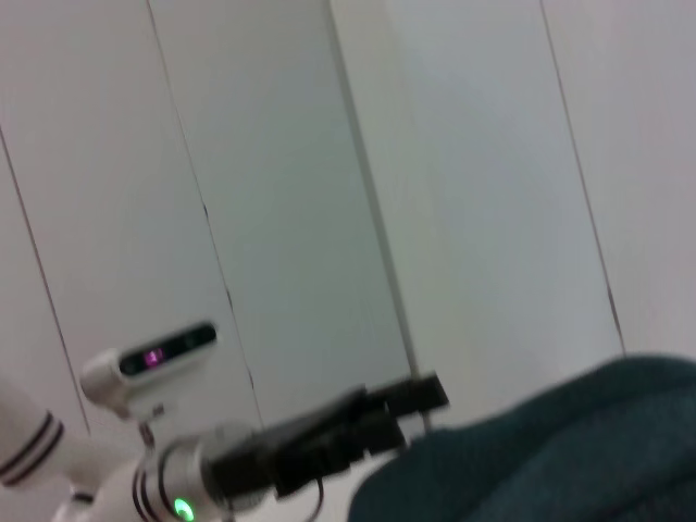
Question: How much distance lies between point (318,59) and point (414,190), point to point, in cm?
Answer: 42

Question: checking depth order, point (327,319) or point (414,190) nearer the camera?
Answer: point (414,190)

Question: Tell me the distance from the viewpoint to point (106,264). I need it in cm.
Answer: 134

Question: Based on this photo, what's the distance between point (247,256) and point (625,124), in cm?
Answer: 91

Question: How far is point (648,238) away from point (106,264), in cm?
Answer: 106

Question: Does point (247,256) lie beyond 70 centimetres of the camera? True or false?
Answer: true

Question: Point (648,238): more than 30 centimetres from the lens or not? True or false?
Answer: true

